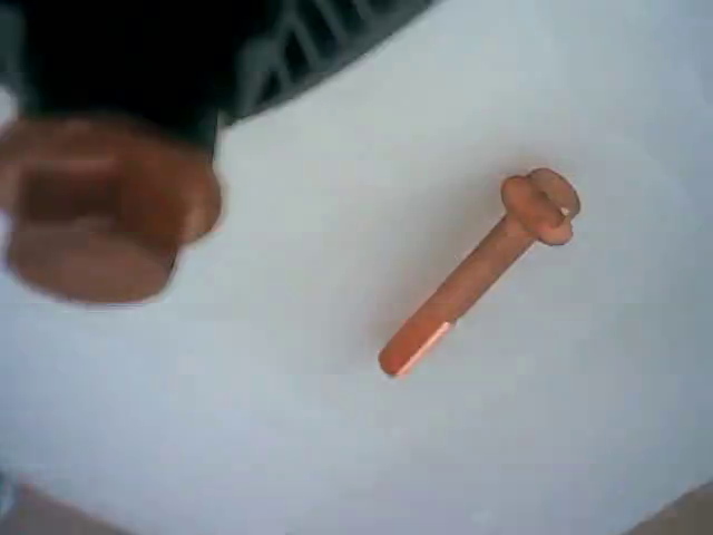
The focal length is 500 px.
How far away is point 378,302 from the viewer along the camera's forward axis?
13.3 centimetres

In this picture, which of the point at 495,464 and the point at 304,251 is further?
the point at 495,464

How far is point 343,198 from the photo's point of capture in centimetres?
11.4

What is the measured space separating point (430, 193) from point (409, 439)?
0.086m

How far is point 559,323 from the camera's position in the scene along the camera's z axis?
14.9cm

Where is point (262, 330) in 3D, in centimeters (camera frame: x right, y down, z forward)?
(-2.3, 1.9, 13.4)

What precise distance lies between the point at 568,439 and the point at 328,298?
0.332ft

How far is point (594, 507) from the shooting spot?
179mm

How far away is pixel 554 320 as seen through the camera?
14.9cm

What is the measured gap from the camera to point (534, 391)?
0.513 feet

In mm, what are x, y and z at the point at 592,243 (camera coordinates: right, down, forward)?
(66, -4, 138)

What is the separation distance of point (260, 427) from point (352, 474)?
37 mm

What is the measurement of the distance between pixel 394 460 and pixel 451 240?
0.083m

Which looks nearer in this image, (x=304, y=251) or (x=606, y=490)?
(x=304, y=251)

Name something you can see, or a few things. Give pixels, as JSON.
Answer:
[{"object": "loose copper bolt", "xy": [479, 269]}]

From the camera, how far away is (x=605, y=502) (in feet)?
0.585

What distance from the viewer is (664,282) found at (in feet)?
0.460
